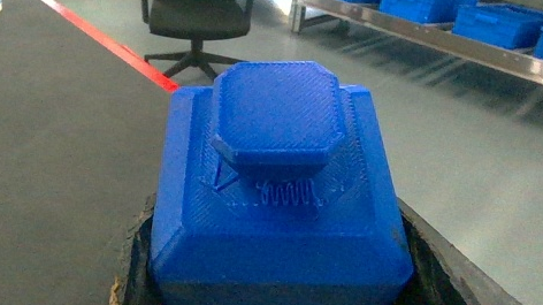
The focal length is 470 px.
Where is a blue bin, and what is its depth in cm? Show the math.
Pixel: (278, 249)
Opposite edges: (153, 216), (399, 216)
Apparent size = 399 - 153 = 246 px
Physical size ≈ 4.2 cm
Depth = focal length × physical size / apparent size = 470 × 4.2 / 246 = 8.0 cm
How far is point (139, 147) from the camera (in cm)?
60.5
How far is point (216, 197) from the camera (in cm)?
7.8
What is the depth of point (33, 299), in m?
0.388
